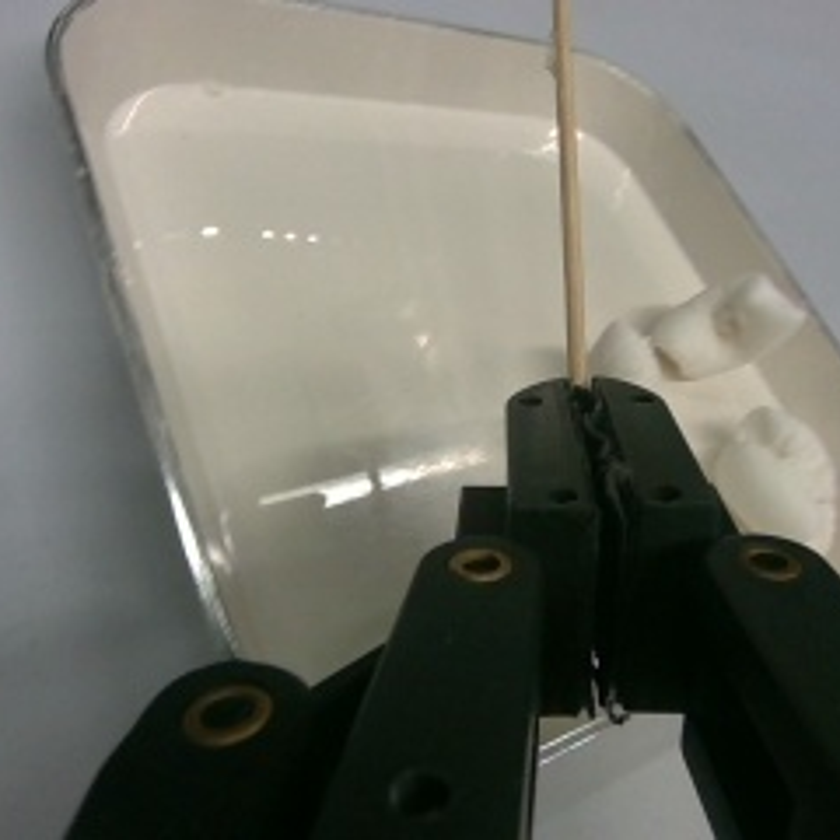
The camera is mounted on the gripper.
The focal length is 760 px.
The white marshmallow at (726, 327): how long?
0.03 meters
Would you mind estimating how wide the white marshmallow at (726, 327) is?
0.02 meters
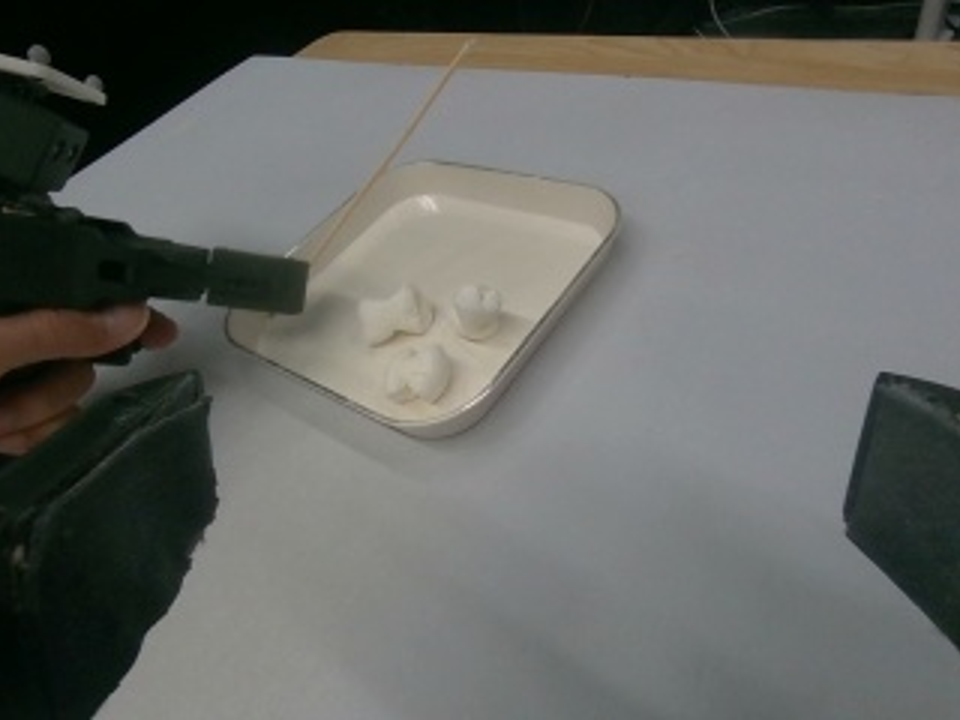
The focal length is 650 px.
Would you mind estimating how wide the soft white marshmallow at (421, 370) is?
0.03 meters
